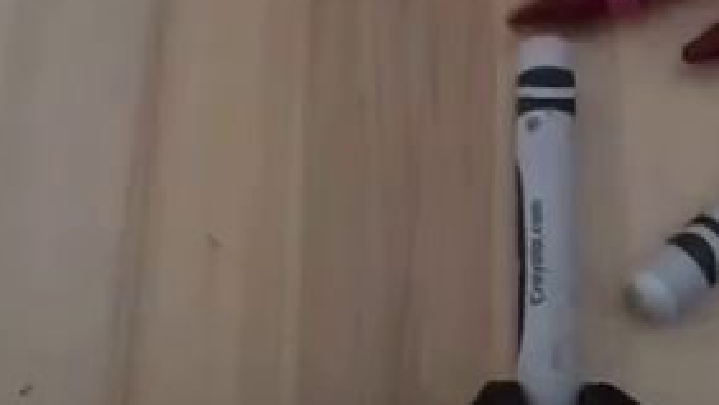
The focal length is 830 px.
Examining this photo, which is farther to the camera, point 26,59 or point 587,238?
point 26,59

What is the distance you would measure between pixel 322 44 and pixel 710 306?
0.200 ft

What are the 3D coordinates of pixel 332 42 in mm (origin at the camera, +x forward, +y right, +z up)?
(115, -3, 21)

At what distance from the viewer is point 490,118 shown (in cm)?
10.9

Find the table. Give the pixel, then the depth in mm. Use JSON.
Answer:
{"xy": [44, 199], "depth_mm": 113}

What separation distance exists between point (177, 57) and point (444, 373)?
55 millimetres

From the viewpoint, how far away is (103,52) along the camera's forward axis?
0.118m

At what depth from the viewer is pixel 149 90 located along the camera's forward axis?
0.116m

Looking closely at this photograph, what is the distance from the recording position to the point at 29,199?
113mm

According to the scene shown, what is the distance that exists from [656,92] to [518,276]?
0.030 m

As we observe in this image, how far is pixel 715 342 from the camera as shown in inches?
3.68

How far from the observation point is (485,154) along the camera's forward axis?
10.7 cm

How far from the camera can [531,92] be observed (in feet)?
0.350

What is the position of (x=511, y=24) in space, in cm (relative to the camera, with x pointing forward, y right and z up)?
(11.2, 2.1, 2.4)

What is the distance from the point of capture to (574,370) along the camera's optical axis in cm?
9.4

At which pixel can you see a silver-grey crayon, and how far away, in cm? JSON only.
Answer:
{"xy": [544, 278], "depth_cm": 9.5}
